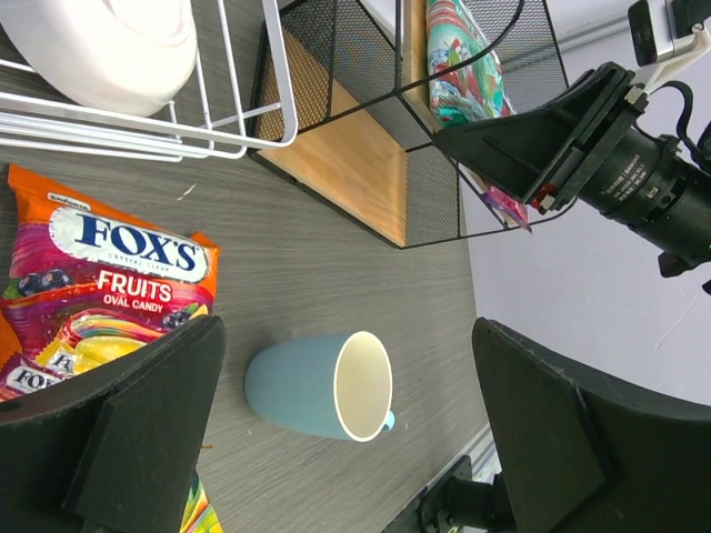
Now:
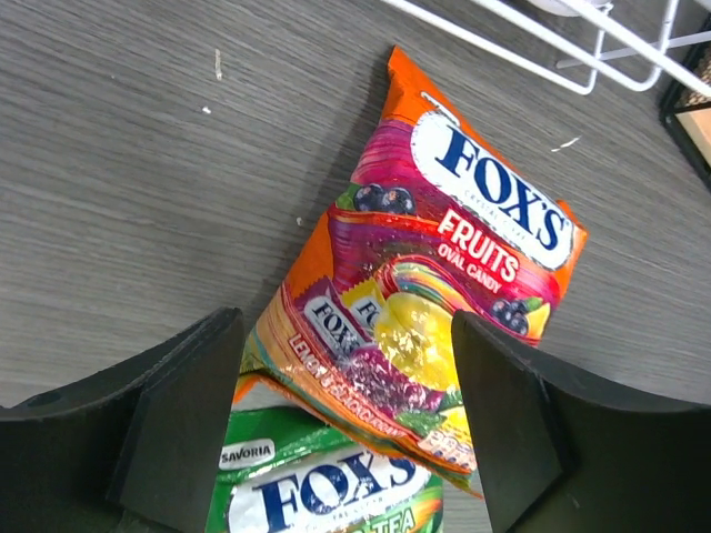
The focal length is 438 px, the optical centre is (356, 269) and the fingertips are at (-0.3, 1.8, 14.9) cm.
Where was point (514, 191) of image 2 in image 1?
[148, 241]
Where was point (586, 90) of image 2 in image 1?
[178, 159]
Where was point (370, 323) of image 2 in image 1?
[68, 369]
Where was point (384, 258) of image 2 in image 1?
[61, 321]
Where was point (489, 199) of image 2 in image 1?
[130, 253]
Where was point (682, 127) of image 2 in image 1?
[264, 158]
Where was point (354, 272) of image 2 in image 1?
[40, 340]
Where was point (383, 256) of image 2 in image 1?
[58, 320]
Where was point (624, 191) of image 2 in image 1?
[244, 209]
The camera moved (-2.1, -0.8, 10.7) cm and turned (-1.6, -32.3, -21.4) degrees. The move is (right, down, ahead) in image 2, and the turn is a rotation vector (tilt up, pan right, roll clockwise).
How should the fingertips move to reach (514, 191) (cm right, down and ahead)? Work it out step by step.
Match in image 1: (148, 241)
Lens distortion: small
Corrected for the turn = (148, 241) rotated by (1.6, 32.3, 21.4) degrees = (428, 208)
Shift in x = 428 − 514 = -86 px
Pixels from centre = 428 − 356 = 72 px
Depth = (focal length × move right − pixels from centre × move ahead) / shift = (438 × (-2.1) − 72 × 10.7) / (-86) = (-919.8 − 770.4) / (-86) = -1690.2 / (-86) = 19.7 cm
Right of the camera = (x − centre x) × depth / focal length = (514 − 356) × 19.7 / 438 = 7.1 cm
Down from the camera = (y − centre y) × depth / focal length = (191 − 269) × 19.7 / 438 = -3.5 cm
From the fingertips = (right, down, depth) − fingertips = (7.1, -3.5, 19.7) − (-0.3, 1.8, 14.9) = (7.4, -5.3, 4.8) cm
Would the fingertips close on that exact spot? no
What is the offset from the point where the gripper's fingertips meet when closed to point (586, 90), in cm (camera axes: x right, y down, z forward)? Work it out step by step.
Match in image 1: (178, 159)
Lens distortion: small
Corrected for the turn = (178, 159) rotated by (1.6, 32.3, 21.4) degrees = (482, 140)
Shift in x = 482 − 586 = -104 px
Pixels from centre = 482 − 356 = 126 px
Depth = (focal length × move right − pixels from centre × move ahead) / shift = (438 × (-2.1) − 126 × 10.7) / (-104) = (-919.8 − 1348.2) / (-104) = -2268 / (-104) = 21.8 cm
Right of the camera ≈ 11.6 cm
Down from the camera ≈ -9.0 cm
From the fingertips = (right, down, depth) − fingertips = (11.6, -9.0, 21.8) − (-0.3, 1.8, 14.9) = (11.9, -10.8, 6.9) cm
Would the fingertips close on that exact spot? no
